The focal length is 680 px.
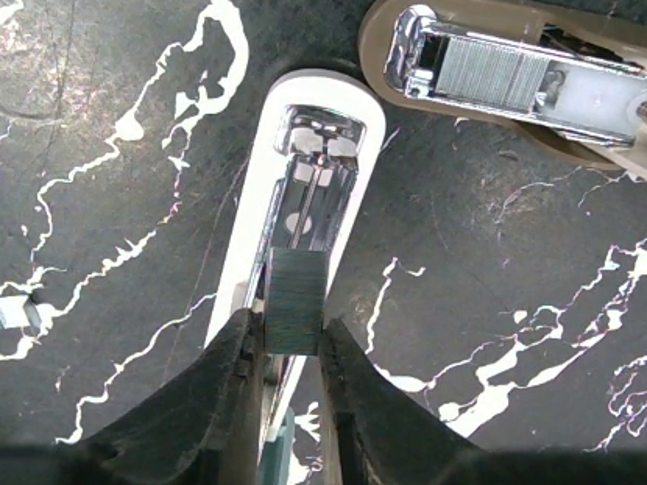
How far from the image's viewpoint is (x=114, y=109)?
6.55 inches

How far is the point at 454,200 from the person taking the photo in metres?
0.181

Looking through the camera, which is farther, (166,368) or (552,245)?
(166,368)

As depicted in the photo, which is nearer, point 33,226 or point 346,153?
point 346,153

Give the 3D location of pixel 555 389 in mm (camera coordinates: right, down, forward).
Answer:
(75, 47, 219)

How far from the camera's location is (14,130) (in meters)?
0.169

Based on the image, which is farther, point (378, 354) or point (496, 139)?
point (378, 354)

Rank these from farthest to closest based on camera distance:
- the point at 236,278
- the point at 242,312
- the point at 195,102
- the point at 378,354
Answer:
the point at 378,354 → the point at 236,278 → the point at 195,102 → the point at 242,312

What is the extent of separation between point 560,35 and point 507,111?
21 millimetres

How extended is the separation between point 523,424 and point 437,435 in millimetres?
161

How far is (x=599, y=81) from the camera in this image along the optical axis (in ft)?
0.472

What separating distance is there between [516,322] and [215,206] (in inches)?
3.77

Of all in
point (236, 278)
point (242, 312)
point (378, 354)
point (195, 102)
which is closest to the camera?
point (242, 312)

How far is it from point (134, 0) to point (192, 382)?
0.315ft

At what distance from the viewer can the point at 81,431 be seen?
0.227 metres

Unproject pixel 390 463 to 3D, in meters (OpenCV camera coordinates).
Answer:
(0.007, 0.022, 0.068)

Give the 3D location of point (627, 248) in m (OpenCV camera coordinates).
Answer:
(0.085, 0.002, 0.190)

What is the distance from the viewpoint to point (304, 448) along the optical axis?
0.766 ft

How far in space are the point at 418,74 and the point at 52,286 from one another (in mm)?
121

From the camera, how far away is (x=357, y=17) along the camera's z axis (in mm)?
155

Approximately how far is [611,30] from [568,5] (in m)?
0.015

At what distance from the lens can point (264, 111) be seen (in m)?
0.160

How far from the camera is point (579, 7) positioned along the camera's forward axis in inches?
6.09
